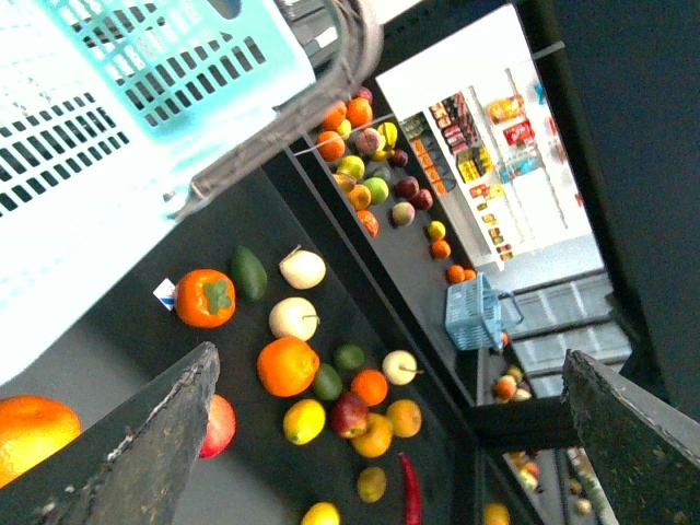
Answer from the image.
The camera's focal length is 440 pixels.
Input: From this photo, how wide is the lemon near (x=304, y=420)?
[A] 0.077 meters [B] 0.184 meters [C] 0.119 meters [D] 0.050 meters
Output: A
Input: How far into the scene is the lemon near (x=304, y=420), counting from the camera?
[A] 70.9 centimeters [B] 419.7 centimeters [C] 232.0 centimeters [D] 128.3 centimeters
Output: A
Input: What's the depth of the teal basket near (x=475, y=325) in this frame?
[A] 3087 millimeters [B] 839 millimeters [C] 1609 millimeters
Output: C
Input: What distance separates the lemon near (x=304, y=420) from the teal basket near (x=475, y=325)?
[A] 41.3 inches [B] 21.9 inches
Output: A
